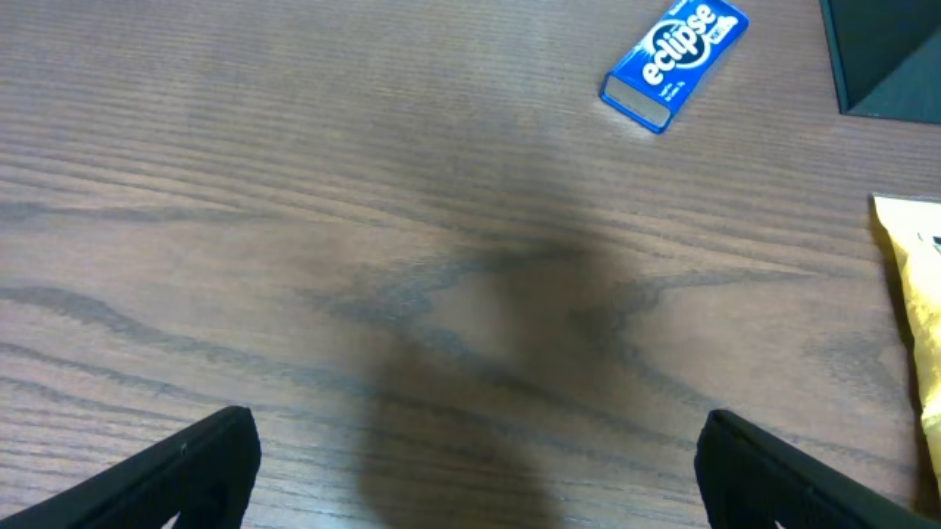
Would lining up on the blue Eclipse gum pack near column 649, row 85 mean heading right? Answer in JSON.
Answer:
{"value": true}
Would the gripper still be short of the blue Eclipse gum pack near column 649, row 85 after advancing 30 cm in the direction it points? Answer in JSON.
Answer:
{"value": false}
